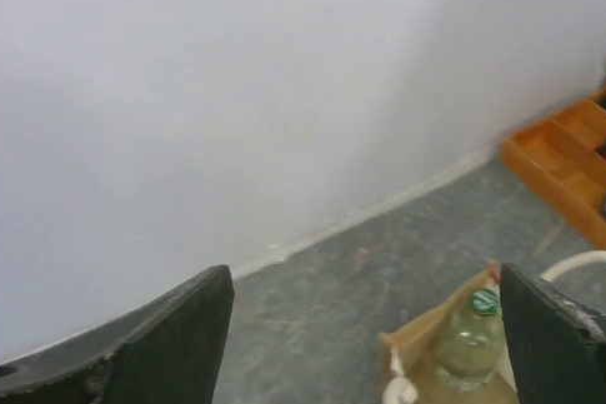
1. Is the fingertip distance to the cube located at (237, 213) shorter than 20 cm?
No cube in this image
2. Does the photo show a green bottle?
Yes
